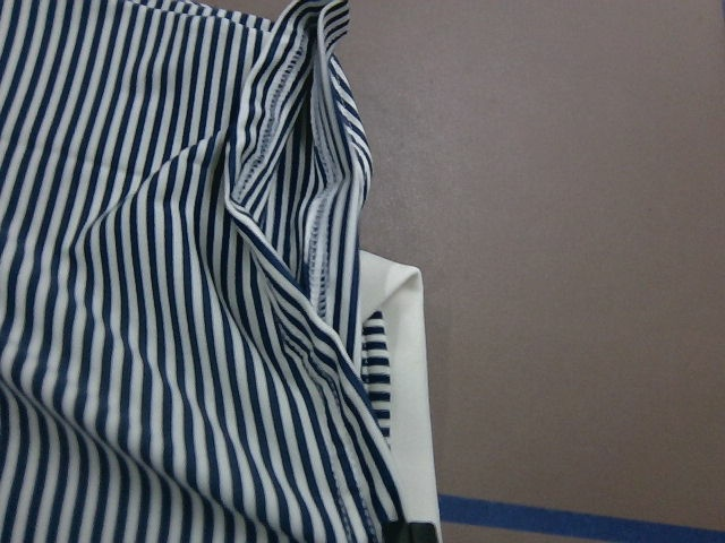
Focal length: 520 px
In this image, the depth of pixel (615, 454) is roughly 24 cm.
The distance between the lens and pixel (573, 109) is 30 cm.
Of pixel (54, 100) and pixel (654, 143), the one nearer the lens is pixel (54, 100).
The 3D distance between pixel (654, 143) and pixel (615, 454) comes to 18 cm.
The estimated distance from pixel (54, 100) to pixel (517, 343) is 22 cm.
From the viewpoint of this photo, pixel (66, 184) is 20 cm away.
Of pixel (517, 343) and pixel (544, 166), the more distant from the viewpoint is pixel (544, 166).
